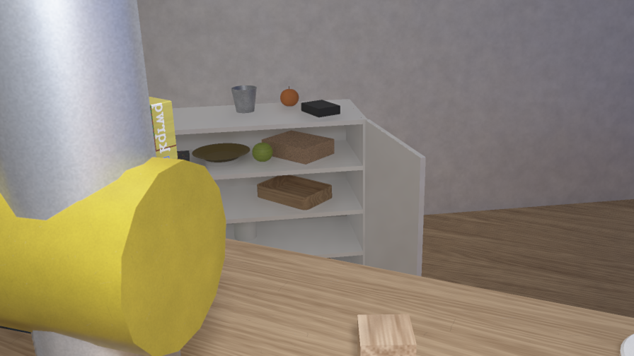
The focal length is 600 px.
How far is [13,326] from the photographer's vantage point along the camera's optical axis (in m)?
0.277

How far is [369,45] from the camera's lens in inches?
109.30

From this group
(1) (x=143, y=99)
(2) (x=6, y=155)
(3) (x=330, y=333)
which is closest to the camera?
(2) (x=6, y=155)

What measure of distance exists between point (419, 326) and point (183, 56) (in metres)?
2.387

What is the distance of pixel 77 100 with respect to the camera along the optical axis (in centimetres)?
23.2

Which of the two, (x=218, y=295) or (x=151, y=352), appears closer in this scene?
(x=151, y=352)

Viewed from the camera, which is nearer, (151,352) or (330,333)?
(151,352)

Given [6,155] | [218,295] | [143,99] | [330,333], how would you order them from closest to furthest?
[6,155]
[143,99]
[330,333]
[218,295]

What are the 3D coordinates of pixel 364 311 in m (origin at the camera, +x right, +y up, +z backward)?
(0.041, -0.116, -0.520)

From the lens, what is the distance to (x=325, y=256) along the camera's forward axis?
6.585 feet

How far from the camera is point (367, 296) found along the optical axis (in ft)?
1.785

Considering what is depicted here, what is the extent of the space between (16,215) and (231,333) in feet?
0.904

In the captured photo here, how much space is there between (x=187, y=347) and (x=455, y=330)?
0.216 m

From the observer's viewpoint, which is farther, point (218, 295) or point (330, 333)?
point (218, 295)

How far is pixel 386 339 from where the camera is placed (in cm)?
41.6

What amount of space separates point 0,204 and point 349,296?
0.347 meters

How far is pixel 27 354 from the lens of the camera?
47.3 centimetres

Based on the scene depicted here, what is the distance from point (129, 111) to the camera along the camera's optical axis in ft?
0.818

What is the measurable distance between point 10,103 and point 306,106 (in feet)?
5.722

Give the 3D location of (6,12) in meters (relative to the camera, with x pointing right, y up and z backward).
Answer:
(-0.112, 0.060, -0.217)

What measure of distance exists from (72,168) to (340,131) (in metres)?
1.970

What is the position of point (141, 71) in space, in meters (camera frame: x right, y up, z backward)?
(-0.075, 0.046, -0.257)

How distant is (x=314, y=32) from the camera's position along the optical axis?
272.4 centimetres
